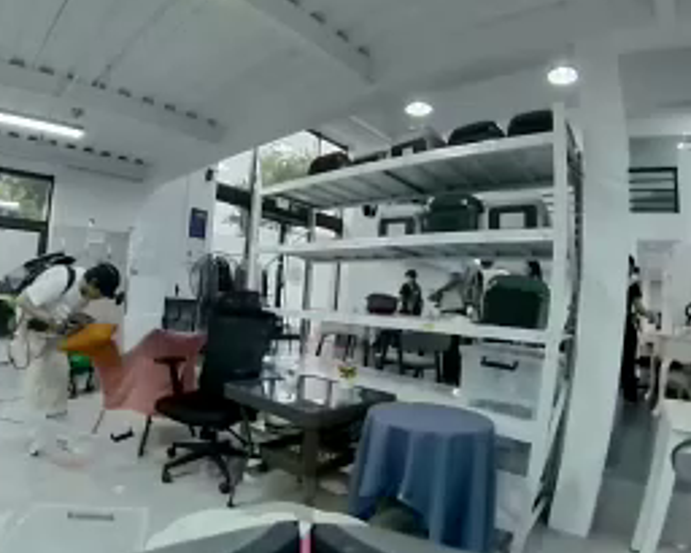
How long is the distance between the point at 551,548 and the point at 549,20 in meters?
2.90

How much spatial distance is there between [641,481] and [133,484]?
10.964ft

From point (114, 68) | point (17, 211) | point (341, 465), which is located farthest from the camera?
point (17, 211)

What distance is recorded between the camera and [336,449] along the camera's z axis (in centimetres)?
202.8

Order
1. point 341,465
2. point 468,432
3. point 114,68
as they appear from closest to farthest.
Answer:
point 468,432, point 341,465, point 114,68

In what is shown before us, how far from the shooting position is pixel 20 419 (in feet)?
8.35

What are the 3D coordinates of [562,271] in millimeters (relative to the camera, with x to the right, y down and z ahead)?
(896, -33, 1605)

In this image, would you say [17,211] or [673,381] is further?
[17,211]

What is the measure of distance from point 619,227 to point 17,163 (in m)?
5.92

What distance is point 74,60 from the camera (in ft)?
8.83

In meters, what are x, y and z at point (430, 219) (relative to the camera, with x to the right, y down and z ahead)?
(0.463, -0.311, 2.218)

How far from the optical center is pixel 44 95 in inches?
110.13

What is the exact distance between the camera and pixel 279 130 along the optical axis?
365.4 centimetres

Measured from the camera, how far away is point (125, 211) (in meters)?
5.13

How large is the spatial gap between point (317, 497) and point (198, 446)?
0.83 m

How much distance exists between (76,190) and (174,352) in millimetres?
3671

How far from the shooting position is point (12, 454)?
6.366ft

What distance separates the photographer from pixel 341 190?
9.088 feet

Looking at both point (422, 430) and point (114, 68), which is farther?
point (114, 68)

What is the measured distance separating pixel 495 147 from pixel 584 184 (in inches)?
21.54

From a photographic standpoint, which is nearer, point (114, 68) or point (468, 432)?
point (468, 432)

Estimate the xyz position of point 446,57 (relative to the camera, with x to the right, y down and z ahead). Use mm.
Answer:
(688, -1458, 2568)

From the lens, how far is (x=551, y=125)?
1.87m
